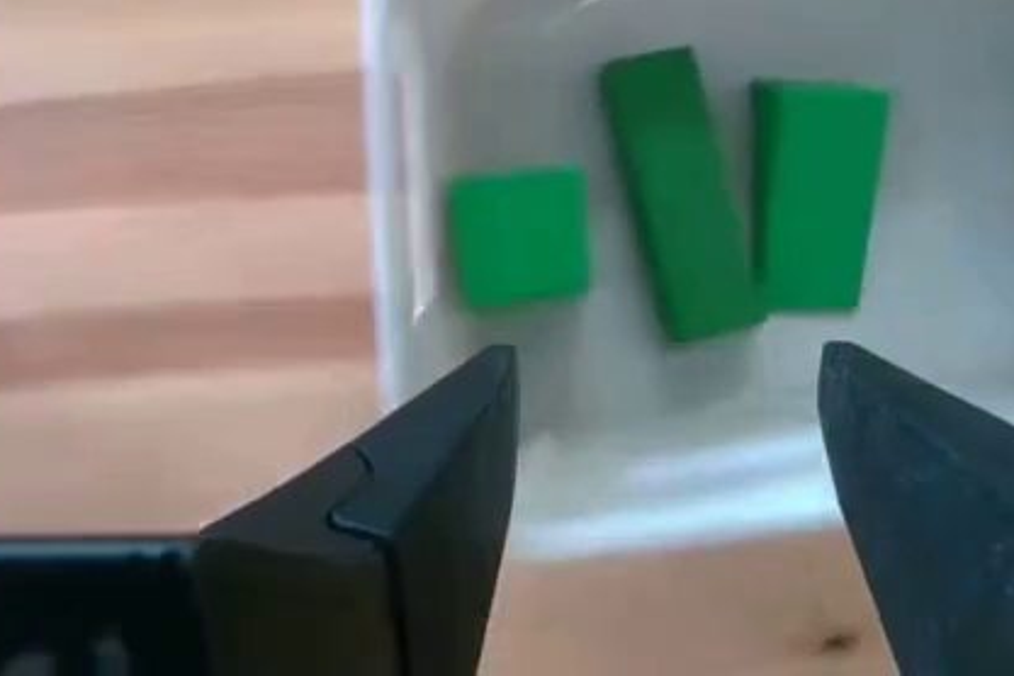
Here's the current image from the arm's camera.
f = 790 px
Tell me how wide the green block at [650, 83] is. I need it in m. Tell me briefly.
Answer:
0.025m wide.
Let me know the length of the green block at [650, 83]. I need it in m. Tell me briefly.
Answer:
Looks like 0.076m.
